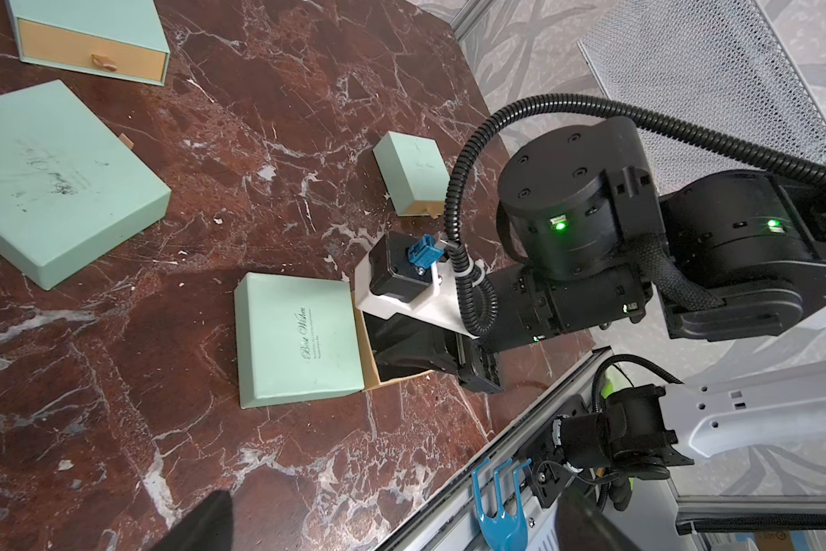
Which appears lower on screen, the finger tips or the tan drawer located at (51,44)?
The finger tips are lower in the image.
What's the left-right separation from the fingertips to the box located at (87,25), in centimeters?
The left/right displacement of the box located at (87,25) relative to the tool tip is 22.1 centimeters to the left.
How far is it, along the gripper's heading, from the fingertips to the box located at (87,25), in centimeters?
Along where the gripper points, the separation between its tips and the box located at (87,25) is 26.0 centimeters.
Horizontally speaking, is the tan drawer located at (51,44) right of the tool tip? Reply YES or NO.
NO
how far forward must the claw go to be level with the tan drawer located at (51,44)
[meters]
The tan drawer located at (51,44) lies ahead of the gripper tips, along the gripper axis, by 0.249 meters.
